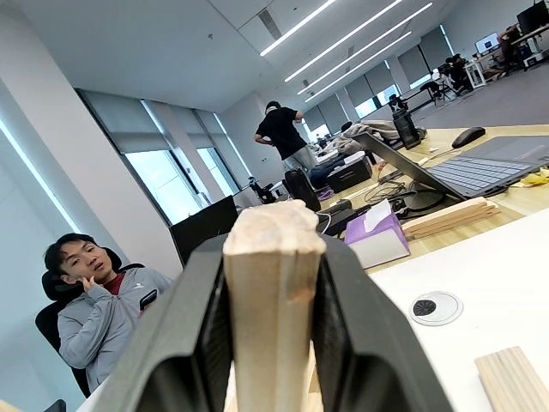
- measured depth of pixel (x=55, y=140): 154.4 cm
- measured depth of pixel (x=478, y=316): 27.1 cm
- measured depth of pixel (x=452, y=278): 34.0 cm
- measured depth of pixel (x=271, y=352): 7.9 cm
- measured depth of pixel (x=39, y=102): 155.0 cm
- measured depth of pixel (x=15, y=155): 151.5 cm
